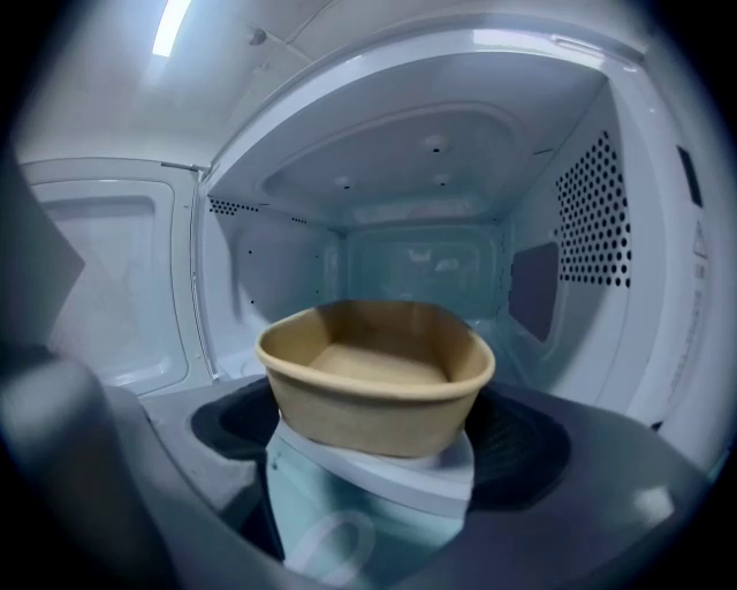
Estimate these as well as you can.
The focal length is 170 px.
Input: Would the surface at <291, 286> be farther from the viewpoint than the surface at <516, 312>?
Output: yes
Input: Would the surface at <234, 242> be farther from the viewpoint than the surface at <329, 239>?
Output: no
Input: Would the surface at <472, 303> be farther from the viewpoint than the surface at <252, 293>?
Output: yes
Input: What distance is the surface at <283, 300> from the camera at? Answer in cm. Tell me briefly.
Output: Estimated at 24.5 cm.
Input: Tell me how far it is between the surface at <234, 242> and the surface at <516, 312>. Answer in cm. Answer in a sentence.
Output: They're about 32.7 cm apart.
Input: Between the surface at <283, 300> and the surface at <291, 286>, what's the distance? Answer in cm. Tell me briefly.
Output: roughly 2.6 cm
